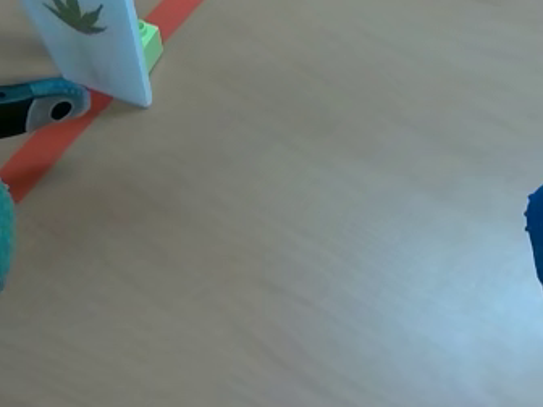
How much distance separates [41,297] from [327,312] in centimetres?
12.9

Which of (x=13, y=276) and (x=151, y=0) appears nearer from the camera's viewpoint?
(x=13, y=276)

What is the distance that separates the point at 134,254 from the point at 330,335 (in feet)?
0.324

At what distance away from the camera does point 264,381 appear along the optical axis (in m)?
0.277

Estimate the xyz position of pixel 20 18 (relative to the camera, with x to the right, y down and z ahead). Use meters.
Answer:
(-0.142, -0.105, 0.368)

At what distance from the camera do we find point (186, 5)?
0.370 metres

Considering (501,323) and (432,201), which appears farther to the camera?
(432,201)

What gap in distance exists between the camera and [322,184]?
1.040ft

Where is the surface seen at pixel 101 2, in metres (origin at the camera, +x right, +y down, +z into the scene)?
(-0.073, -0.087, 0.277)

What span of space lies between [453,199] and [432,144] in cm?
3.3

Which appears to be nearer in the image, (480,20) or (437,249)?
(437,249)

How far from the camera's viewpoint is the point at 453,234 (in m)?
0.303

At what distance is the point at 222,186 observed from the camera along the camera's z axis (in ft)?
1.044

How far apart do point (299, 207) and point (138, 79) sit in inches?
4.01

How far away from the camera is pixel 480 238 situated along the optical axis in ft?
0.990

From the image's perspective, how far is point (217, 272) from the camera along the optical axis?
0.980ft

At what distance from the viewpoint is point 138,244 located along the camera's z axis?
30.6 centimetres

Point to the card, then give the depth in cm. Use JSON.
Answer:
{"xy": [79, 16], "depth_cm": 29.0}
